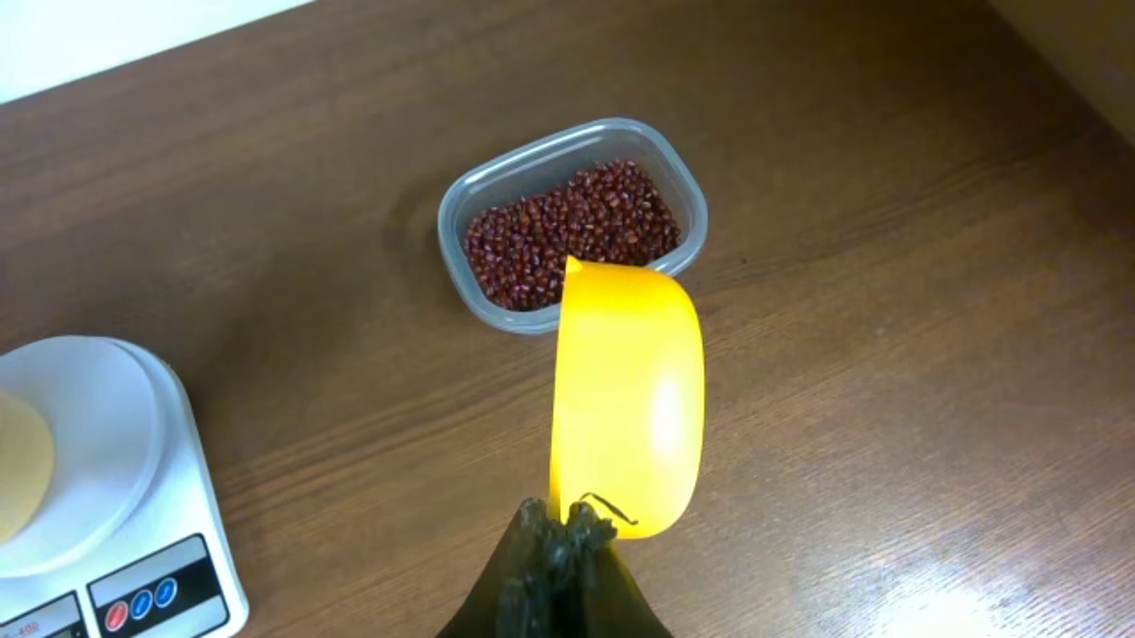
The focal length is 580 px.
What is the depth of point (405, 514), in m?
0.363
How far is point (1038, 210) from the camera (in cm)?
44.0
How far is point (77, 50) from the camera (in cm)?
47.7
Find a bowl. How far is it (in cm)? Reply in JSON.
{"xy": [534, 169], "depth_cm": 38.3}
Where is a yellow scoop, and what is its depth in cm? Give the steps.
Position in the image: (628, 410)
Endpoints: (556, 395), (703, 404)
Size in the image = sqrt((703 - 556)**2 + (404 - 395)**2) = 147 px
Physical size ~ 2.5 cm
Depth = focal length * physical size / size in the image = 580 * 2.5 / 147 = 9.9 cm
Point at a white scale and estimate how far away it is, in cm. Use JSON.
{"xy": [116, 564], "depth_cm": 33.4}
